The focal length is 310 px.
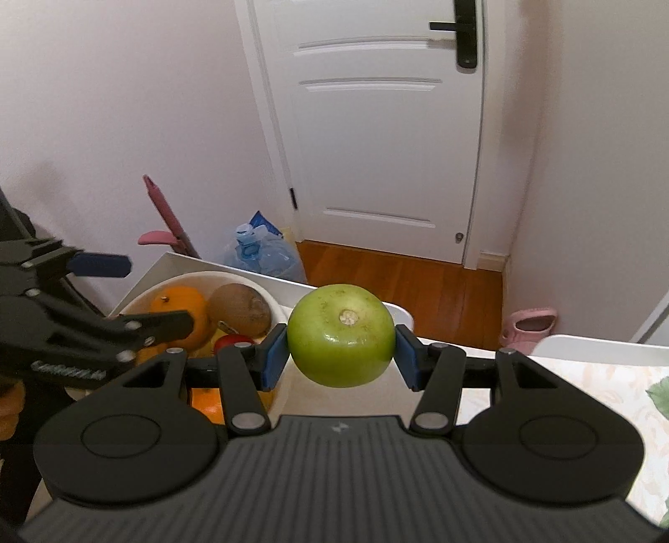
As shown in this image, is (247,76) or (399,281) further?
(399,281)

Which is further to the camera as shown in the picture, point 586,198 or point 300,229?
point 300,229

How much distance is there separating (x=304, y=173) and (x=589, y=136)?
105.0 cm

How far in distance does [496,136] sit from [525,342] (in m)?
0.662

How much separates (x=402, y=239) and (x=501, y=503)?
130.6cm

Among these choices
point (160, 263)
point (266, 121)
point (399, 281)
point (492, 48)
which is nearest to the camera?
point (160, 263)

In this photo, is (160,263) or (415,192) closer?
(160,263)

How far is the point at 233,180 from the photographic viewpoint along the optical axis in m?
1.061

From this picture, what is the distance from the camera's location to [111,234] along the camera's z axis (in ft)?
2.077

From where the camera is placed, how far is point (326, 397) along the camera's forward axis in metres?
0.219

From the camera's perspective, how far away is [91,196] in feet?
1.831

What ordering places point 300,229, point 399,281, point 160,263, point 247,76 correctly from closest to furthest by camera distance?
1. point 160,263
2. point 247,76
3. point 399,281
4. point 300,229

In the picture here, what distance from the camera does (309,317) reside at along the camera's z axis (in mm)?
121

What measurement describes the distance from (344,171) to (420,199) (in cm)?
31.0

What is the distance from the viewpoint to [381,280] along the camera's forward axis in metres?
1.295

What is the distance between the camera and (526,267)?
861mm

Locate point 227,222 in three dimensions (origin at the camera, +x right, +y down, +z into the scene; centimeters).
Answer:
(-39.8, -13.8, 107.7)

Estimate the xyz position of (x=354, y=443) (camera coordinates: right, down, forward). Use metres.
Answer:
(0.003, 0.034, 0.051)

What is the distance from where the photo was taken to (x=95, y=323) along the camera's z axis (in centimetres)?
10.5

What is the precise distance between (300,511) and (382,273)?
1300 millimetres

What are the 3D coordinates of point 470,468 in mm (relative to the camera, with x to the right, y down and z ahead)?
(24, 37, 43)

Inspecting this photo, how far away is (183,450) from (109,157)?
2.645ft

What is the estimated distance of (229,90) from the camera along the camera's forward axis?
3.025 feet
